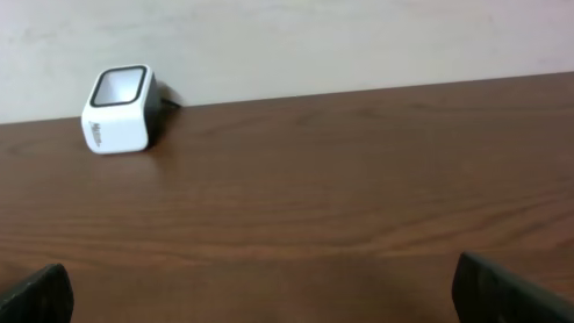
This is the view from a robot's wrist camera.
**Does the scanner lie closer than 20 cm to the tips of the claw? Yes or no?**
no

